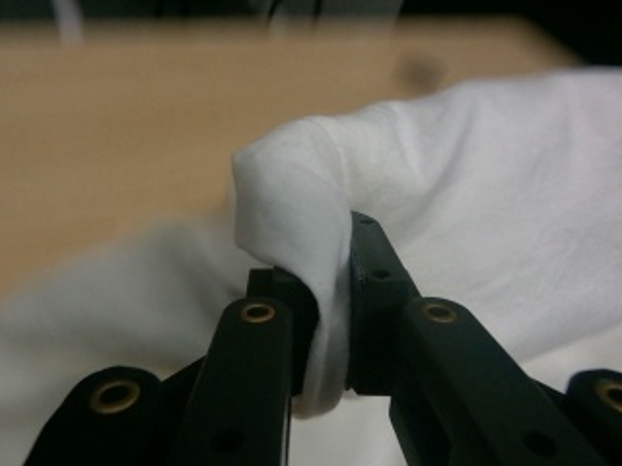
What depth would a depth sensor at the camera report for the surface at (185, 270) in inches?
8.8
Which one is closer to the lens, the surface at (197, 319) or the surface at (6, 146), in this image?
surface at (197, 319)
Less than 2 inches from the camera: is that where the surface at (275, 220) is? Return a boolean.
false
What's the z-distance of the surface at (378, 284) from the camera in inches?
3.2
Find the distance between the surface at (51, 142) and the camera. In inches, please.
10.1
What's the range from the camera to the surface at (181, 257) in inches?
9.0
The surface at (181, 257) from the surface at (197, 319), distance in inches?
1.5
